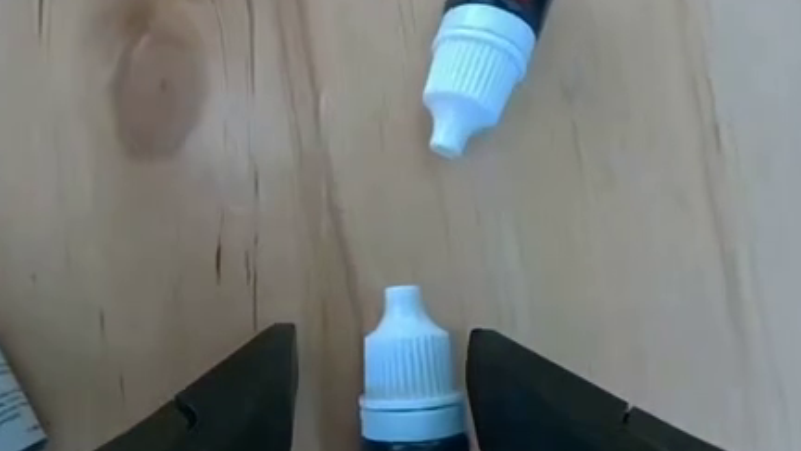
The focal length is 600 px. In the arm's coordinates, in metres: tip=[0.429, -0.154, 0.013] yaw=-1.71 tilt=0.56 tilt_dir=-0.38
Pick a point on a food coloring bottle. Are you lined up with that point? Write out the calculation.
Food coloring bottle: pixel (412, 444)
Going straight down, the gripper lands at: (393, 359)
Offset right in the picture ≈ 0.000 m
Offset up in the picture ≈ -0.014 m
Picture right, in the arm's axes = (cos(yaw), sin(yaw)) = (cos(-1.71), sin(-1.71)) = (-0.139, -0.990)
Picture up, in the arm's axes = (-sin(yaw), cos(yaw)) = (0.990, -0.139)
Move = offset right · picture right + offset up · picture up = 0.000 · (-0.139, -0.990) + (-0.014) · (0.990, -0.139) = (-0.014, 0.002) m
Target = tip + move = (0.429, -0.154) + (-0.014, 0.002) = (0.415, -0.152) m
Distance to move = √((-0.014)² + 0.002²) = 0.014 m
Lined up (within 0.02 m)? 0.014 < 0.02, so yes
